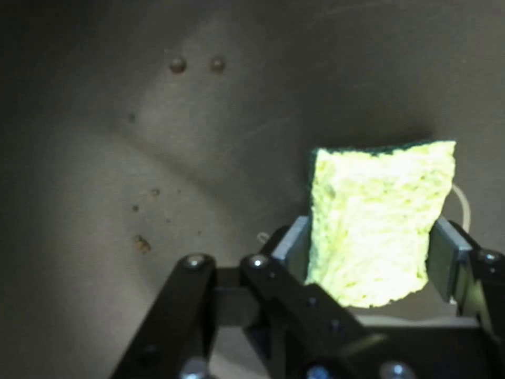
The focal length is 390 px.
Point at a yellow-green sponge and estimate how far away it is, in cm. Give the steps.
Position in the image: (380, 221)
Edges: (311, 218), (432, 225)
Size in pixels = √((432 - 311)² + (225 - 218)²) = 121 px
Physical size ≈ 4.6 cm
Distance from the camera = focal length × physical size / size in pixels = 390 × 4.6 / 121 = 14.8 cm
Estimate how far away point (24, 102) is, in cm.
13.2
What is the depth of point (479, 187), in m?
0.162
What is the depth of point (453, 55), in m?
0.134
